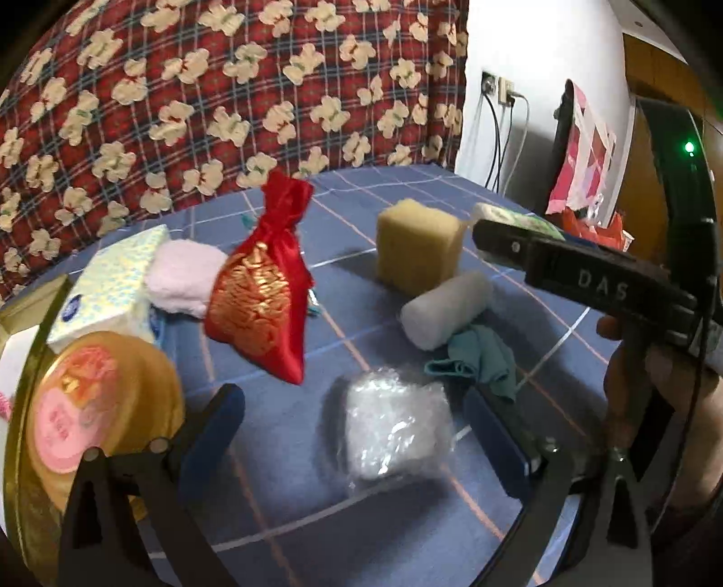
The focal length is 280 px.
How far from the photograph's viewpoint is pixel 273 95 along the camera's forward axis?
0.343 m

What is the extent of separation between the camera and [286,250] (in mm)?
145

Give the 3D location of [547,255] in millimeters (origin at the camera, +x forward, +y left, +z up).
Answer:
(80, -70, 19)

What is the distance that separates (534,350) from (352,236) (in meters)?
0.209

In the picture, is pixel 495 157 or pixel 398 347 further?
pixel 495 157

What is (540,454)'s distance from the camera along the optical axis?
6.0cm

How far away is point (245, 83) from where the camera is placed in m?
0.301

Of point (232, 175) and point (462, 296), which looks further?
point (232, 175)

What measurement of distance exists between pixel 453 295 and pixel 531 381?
0.082 meters

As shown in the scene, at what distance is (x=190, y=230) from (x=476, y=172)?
2.471ft

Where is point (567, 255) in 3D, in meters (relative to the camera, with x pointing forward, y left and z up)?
(0.074, -0.075, 0.019)

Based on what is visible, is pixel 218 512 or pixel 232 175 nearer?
pixel 218 512

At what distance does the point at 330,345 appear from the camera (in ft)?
0.584

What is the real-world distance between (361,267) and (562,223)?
35.71 inches

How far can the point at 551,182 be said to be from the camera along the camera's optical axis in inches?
23.89

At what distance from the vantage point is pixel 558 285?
8.0cm

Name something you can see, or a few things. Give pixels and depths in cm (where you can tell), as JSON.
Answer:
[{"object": "pink fluffy cloth", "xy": [183, 278], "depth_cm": 16.3}, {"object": "red satin pouch", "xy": [260, 289], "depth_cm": 13.9}, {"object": "white rolled towel", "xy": [445, 312], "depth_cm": 16.3}, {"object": "teal cloth", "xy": [479, 361], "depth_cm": 13.1}, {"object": "pink lid", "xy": [91, 402]}, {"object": "pale tissue box", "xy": [109, 285]}]

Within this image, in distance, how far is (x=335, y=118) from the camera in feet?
1.382
